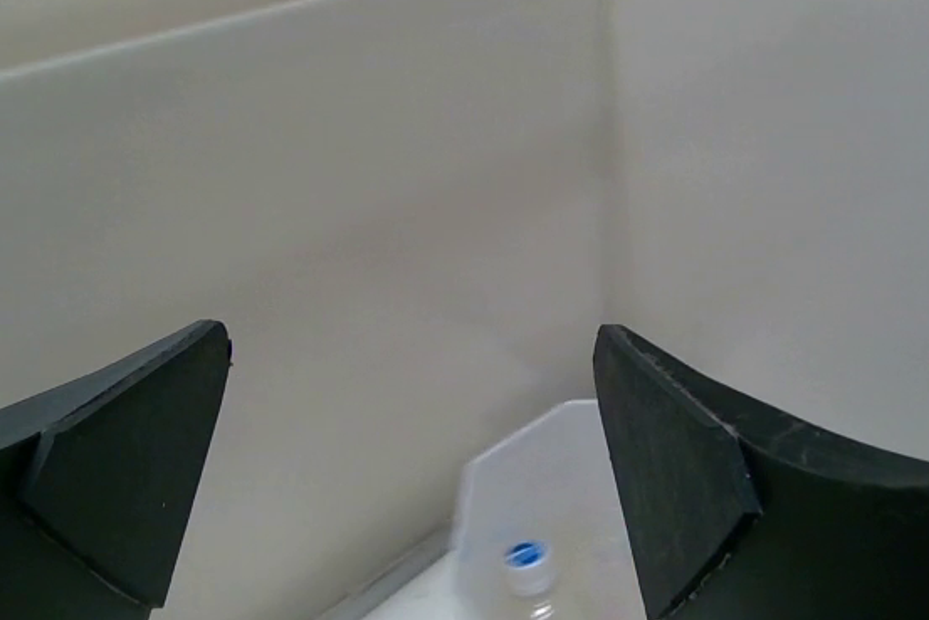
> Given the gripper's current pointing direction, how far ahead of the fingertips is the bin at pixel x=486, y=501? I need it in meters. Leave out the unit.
0.063
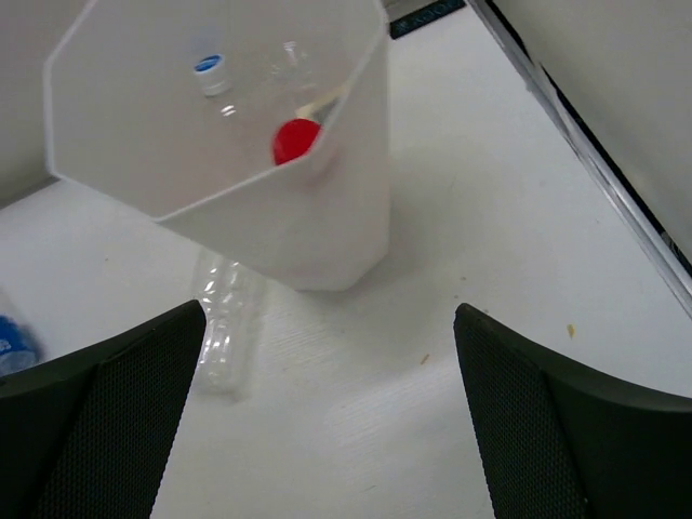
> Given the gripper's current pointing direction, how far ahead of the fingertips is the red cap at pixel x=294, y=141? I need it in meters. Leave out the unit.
0.115
